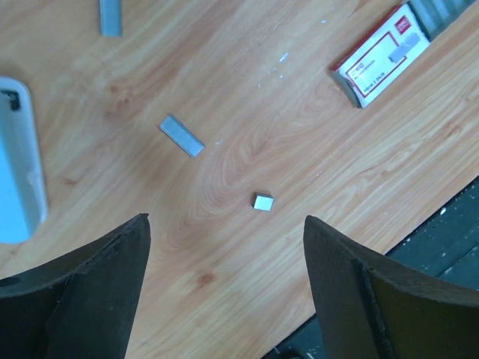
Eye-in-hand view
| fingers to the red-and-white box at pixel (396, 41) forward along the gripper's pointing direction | 15.1 cm |
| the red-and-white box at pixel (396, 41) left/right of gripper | Right |
